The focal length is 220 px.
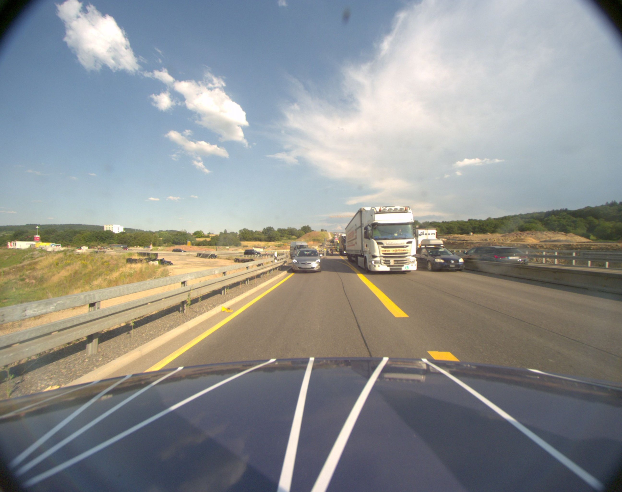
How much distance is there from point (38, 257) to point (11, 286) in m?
31.9

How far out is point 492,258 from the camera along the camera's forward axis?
12.3 m

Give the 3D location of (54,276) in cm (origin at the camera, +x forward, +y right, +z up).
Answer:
(4710, -5566, -606)

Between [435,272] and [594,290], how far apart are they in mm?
6223

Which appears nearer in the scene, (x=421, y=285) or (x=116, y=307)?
(x=116, y=307)

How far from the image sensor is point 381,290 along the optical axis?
26.3 ft

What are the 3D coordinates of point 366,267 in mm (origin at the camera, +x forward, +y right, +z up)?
(12957, 3232, -1142)

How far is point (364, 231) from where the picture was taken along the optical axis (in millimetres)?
12288

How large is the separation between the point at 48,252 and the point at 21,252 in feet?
45.8

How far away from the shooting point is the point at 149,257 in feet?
128

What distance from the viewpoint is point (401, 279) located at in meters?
10.5

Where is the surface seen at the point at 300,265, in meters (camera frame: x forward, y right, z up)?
(12.57, -0.70, -0.97)

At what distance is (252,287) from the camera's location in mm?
9019

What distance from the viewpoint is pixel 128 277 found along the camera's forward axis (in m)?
23.1

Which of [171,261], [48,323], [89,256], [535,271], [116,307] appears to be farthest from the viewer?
[89,256]

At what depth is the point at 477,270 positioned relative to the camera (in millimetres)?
12260

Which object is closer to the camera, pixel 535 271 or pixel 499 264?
pixel 535 271

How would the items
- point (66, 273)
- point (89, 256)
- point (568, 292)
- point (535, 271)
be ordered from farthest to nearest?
1. point (89, 256)
2. point (66, 273)
3. point (535, 271)
4. point (568, 292)

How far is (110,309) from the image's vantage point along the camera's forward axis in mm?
3462

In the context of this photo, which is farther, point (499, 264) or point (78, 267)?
point (78, 267)

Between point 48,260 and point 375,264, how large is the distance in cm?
8584

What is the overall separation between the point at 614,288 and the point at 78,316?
1247 centimetres

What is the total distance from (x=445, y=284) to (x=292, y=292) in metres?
6.38
